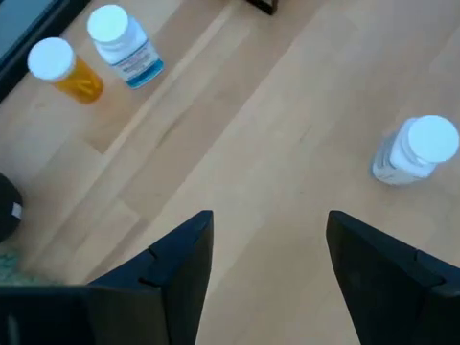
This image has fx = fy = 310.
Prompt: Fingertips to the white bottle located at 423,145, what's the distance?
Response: 0.191 m

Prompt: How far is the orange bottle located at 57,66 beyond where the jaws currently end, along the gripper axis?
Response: 0.218 m

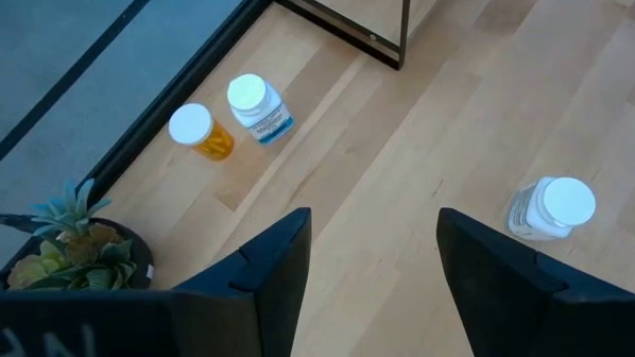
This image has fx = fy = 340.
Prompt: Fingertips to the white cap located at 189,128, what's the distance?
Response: 0.296 m

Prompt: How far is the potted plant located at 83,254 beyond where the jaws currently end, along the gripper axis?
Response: 0.151 m

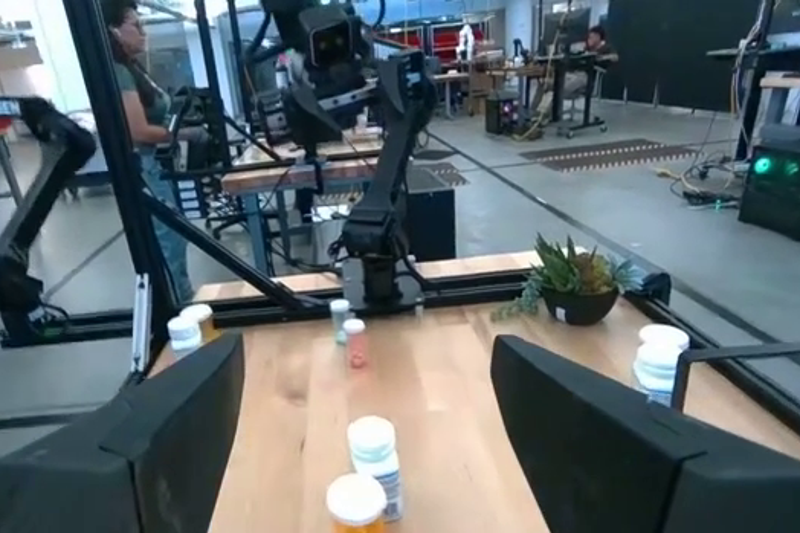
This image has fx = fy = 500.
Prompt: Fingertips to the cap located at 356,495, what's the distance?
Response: 0.315 m

